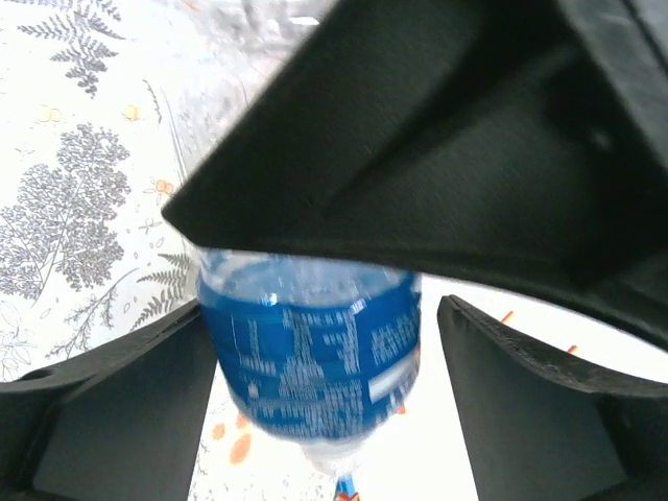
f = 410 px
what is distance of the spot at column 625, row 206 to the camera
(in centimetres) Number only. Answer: 6.4
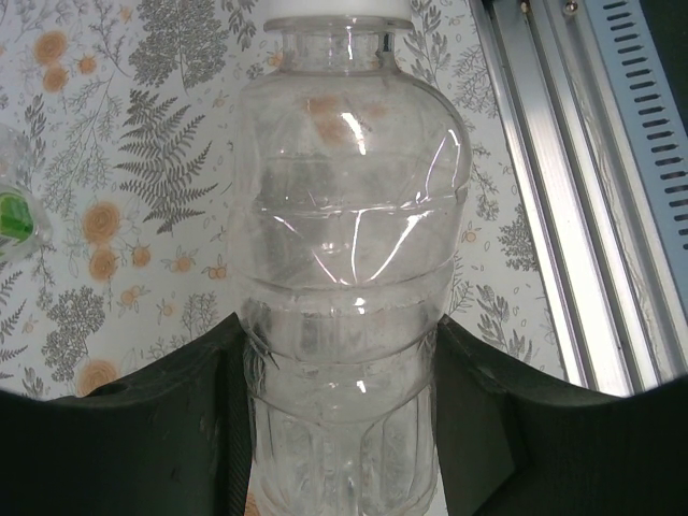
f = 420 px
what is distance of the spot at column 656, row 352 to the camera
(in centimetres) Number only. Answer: 29.7
